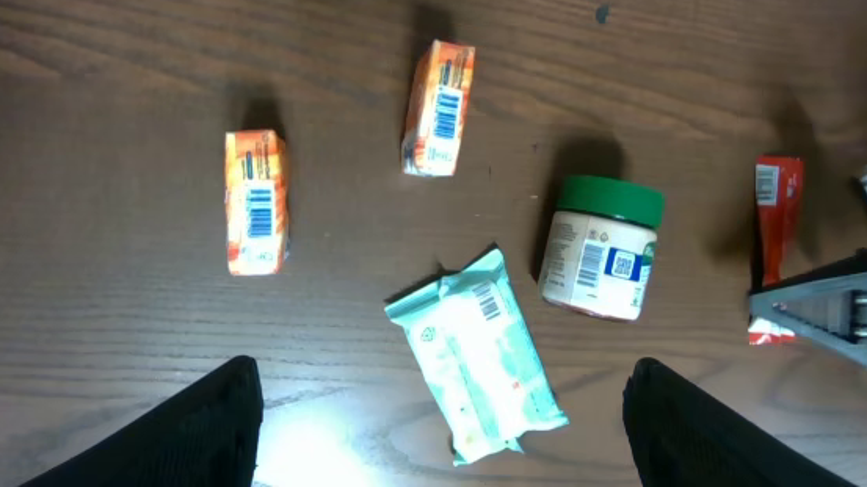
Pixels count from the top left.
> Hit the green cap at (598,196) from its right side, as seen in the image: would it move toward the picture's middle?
yes
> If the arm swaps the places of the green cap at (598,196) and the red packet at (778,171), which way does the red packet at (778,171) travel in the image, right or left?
left
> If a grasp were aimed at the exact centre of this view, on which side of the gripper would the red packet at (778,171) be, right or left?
right
